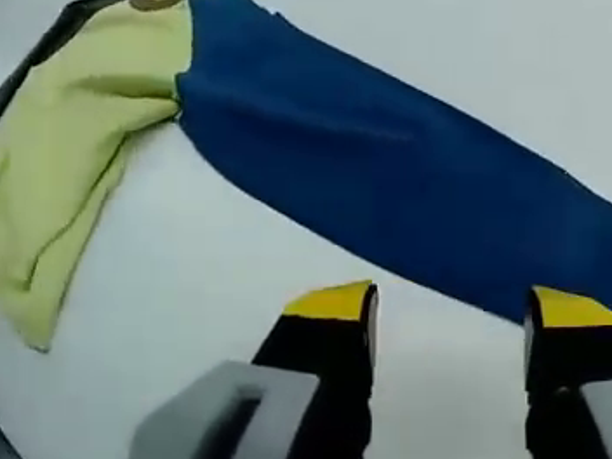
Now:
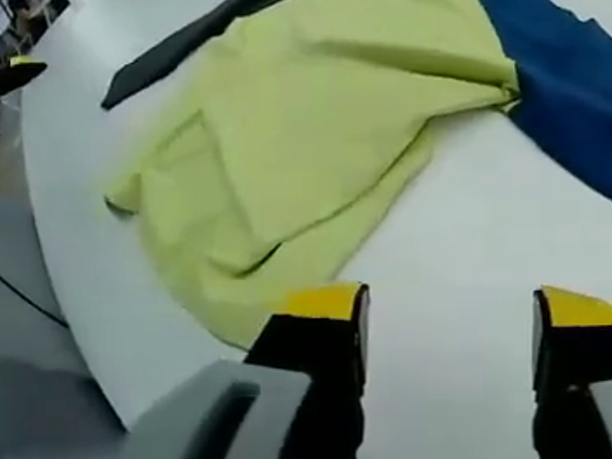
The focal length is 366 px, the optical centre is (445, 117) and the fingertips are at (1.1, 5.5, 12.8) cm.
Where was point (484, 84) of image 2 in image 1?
[163, 98]
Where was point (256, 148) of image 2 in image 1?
[31, 182]
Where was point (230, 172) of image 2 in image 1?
[11, 206]
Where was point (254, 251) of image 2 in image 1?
[27, 268]
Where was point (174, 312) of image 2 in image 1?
[4, 330]
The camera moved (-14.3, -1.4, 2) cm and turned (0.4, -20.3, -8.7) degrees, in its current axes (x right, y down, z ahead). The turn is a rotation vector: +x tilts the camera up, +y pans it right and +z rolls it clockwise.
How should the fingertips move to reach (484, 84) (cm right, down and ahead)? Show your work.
Match in image 1: (163, 98)
Lens distortion: too large to triangulate
Depth by eye ≈ 24.6 cm
Right of the camera = (x − centre x) × depth / focal length = (484 − 445) × 24.6 / 366 = 2.6 cm
Down from the camera = (y − centre y) × depth / focal length = (84 − 117) × 24.6 / 366 = -2.2 cm
Offset = (right, down, depth) − fingertips = (2.6, -2.2, 24.6) − (1.1, 5.5, 12.8) = (1.5, -7.7, 11.8) cm
Between the fingers? no
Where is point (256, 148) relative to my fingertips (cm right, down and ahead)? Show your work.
Match in image 1: (31, 182)
Lens distortion: too large to triangulate
Depth by eye ≈ 24.3 cm
Right of the camera ≈ -13.8 cm
Down from the camera ≈ 2.3 cm
Offset = (right, down, depth) − fingertips = (-13.8, 2.3, 24.3) − (1.1, 5.5, 12.8) = (-14.9, -3.2, 11.5) cm
Between the fingers? no
